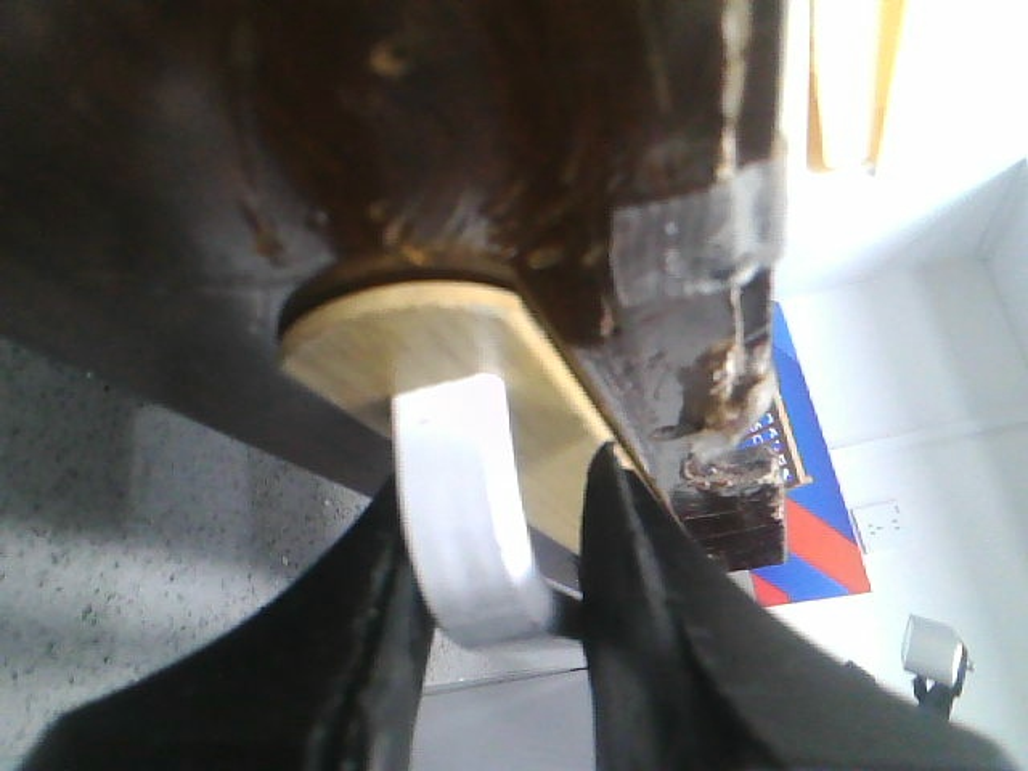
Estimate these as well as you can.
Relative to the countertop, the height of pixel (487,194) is eighteen centimetres.
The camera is twenty centimetres above the countertop.
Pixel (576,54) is nineteen centimetres above the countertop.
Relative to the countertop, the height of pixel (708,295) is twenty centimetres.
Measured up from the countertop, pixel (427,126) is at eighteen centimetres.
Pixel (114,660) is zero centimetres above the countertop.
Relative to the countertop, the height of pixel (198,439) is zero centimetres.
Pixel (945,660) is twenty-six centimetres above the countertop.
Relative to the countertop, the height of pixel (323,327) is sixteen centimetres.
